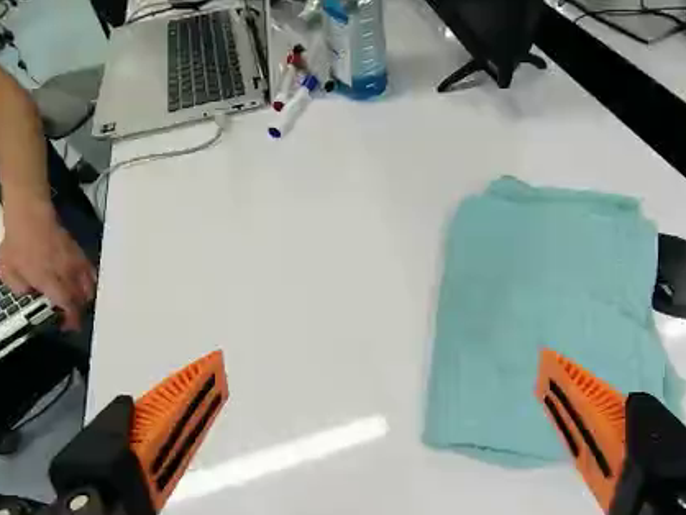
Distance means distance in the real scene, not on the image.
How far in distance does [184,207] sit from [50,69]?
8.640 ft

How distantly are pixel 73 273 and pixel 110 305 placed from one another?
0.227m

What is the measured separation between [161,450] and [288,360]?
0.614 feet

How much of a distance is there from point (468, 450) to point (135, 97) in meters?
0.592

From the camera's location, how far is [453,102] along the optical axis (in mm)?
501

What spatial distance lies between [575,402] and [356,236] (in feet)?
0.884

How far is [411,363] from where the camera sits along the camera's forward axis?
11.90 inches

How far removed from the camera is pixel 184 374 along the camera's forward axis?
0.513 feet

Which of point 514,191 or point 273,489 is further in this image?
point 514,191

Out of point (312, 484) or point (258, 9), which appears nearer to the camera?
point (312, 484)

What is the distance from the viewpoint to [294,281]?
1.189 ft

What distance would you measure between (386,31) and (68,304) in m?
0.598

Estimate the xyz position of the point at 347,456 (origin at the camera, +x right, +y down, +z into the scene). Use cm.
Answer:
(0.3, 13.9, 26.8)

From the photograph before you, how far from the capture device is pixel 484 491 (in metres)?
0.243

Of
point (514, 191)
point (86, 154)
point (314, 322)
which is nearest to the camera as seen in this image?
point (314, 322)

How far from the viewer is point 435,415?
26.7 centimetres

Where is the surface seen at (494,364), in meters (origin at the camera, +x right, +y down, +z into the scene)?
(0.112, 0.080, 0.278)

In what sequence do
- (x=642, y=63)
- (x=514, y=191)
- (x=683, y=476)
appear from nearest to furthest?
1. (x=683, y=476)
2. (x=514, y=191)
3. (x=642, y=63)

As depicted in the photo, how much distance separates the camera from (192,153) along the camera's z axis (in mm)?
496

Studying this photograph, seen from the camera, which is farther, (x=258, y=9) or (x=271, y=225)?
(x=258, y=9)

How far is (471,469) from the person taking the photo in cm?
25.2

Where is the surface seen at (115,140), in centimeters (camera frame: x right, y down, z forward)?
(-28.7, -14.8, 52.8)

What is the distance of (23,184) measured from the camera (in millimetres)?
581
